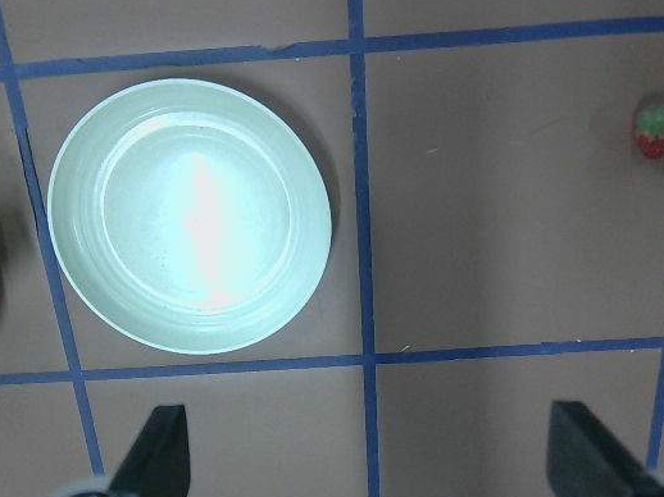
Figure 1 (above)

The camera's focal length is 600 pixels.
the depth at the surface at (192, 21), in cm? 39.9 centimetres
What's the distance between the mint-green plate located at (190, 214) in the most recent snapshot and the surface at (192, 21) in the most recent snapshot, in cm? 13.1 centimetres
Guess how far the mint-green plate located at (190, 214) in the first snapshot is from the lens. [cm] 43.4 centimetres
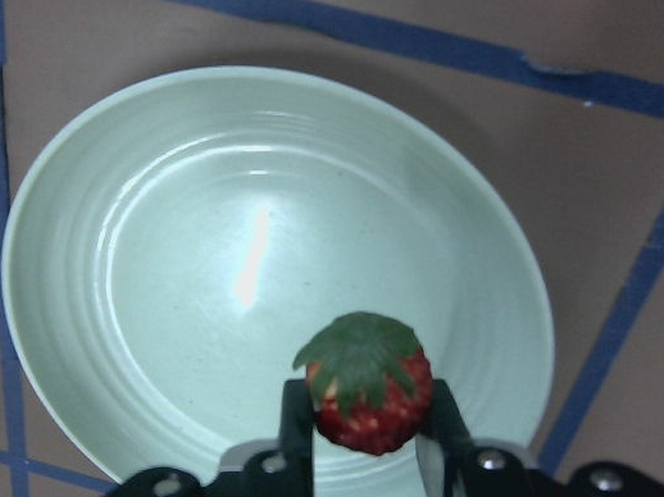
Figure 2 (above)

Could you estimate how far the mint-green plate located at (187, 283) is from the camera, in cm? 22.7 centimetres
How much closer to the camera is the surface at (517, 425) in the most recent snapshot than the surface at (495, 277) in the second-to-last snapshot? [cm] 24.4 centimetres
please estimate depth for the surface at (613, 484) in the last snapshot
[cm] 10.1 centimetres
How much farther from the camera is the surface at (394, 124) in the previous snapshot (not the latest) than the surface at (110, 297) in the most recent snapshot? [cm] 18.8 centimetres
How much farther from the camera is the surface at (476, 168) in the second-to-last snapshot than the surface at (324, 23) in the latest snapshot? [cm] 24.4 centimetres
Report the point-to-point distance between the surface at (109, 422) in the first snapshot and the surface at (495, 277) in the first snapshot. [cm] 33.7 centimetres
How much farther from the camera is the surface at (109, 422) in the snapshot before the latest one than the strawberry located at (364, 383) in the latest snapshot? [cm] 37.0 centimetres
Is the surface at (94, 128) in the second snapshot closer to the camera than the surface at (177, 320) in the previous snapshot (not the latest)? yes
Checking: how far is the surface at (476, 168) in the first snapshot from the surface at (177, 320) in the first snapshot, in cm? 24.8 centimetres
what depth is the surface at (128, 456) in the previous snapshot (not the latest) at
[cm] 11.6 centimetres
